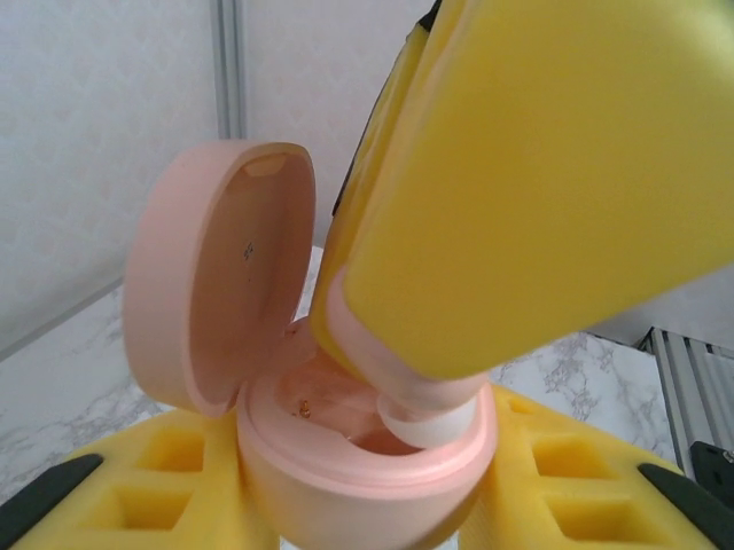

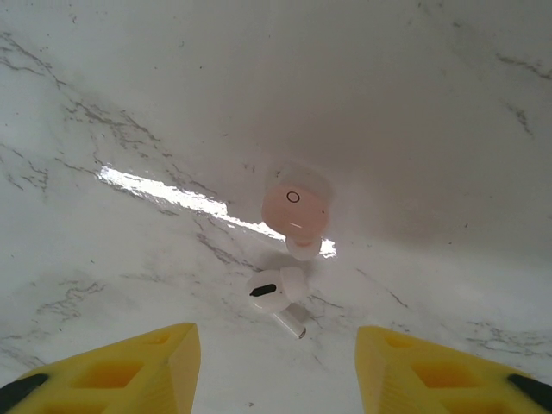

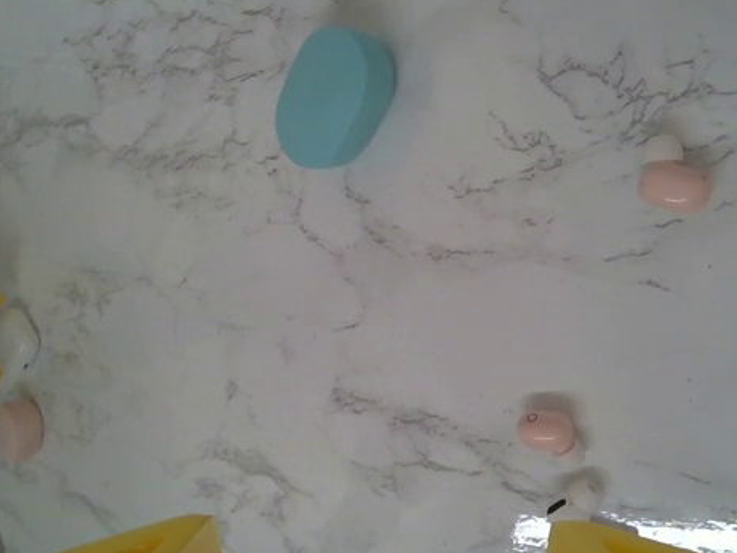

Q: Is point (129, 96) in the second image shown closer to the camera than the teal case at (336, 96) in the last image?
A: Yes
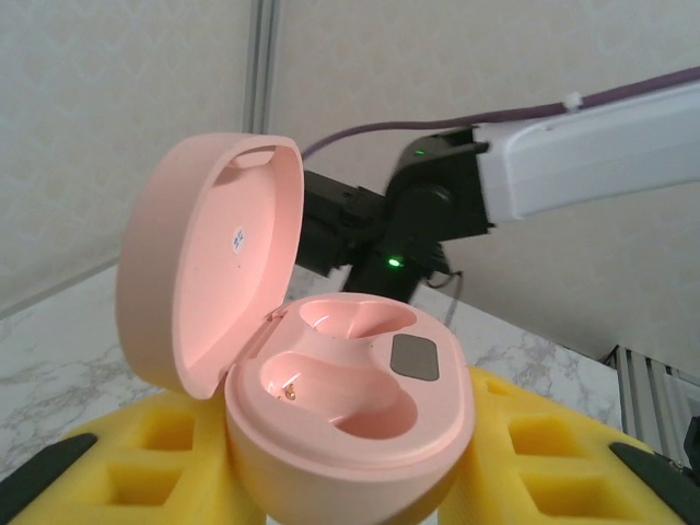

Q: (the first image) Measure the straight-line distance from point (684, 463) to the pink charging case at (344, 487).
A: 57.5 cm
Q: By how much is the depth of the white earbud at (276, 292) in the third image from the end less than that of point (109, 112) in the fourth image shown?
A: 42.6 cm
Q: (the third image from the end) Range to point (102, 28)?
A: 9.9 cm
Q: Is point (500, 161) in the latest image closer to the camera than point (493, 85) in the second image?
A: No
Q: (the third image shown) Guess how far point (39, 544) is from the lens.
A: 59.9 cm
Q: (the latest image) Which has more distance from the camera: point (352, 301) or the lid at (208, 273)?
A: Point (352, 301)
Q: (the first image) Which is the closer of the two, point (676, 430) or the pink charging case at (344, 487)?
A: The pink charging case at (344, 487)
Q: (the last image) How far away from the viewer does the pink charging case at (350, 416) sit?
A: 6.8 cm
